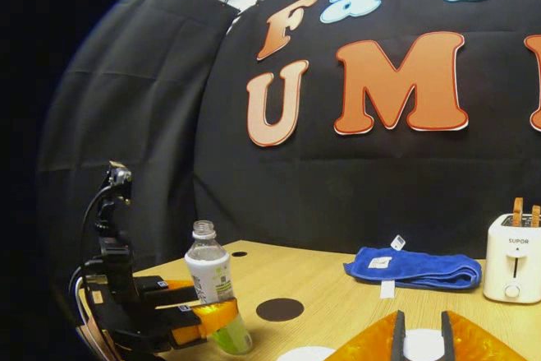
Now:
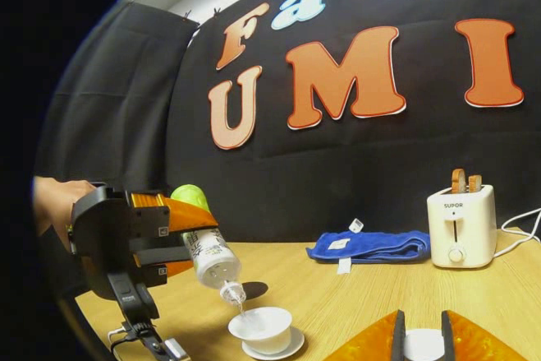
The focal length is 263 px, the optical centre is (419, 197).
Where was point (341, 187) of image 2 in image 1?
[387, 201]
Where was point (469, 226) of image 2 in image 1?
[531, 263]
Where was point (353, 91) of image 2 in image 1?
[411, 100]
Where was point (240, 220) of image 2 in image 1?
[270, 223]
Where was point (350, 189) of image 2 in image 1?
[397, 204]
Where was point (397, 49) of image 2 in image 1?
[462, 59]
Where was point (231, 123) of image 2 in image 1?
[270, 119]
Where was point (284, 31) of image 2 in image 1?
[334, 26]
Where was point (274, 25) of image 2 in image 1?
[323, 18]
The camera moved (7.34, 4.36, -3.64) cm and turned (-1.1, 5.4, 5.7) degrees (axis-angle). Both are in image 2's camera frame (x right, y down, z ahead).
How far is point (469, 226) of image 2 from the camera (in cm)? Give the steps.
Match in image 1: (531, 263)
Lens distortion: too large to triangulate
Depth by eye ≈ 47.1 cm
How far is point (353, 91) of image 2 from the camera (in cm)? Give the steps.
Match in image 1: (411, 100)
Lens distortion: too large to triangulate
Depth by eye ≈ 66.8 cm
